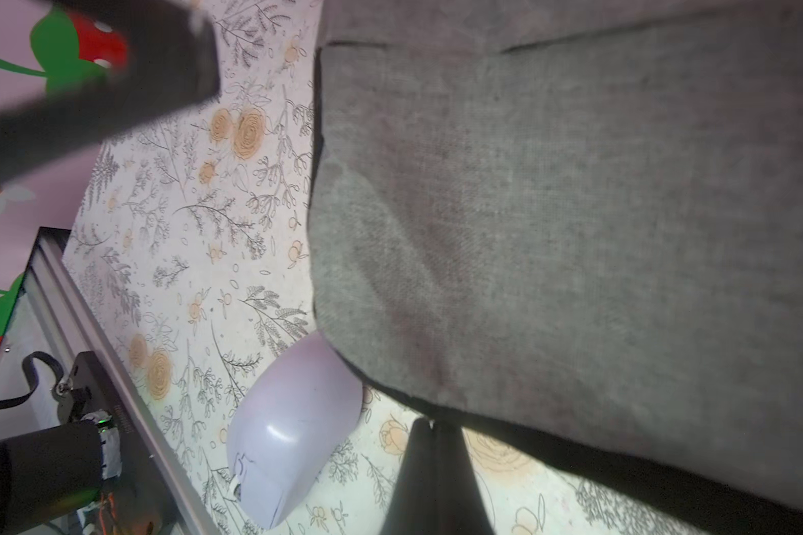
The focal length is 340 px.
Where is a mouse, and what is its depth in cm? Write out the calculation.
Pixel: (299, 410)
Edges: (244, 396), (328, 457)
Apparent size = √((328 - 244)² + (457 - 396)²) = 104 px
Actual size ≈ 5.6 cm
Distance = focal length × actual size / apparent size = 340 × 5.6 / 104 = 18.3 cm
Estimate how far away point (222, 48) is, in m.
0.306
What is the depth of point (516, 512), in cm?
15.3
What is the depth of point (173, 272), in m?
0.299
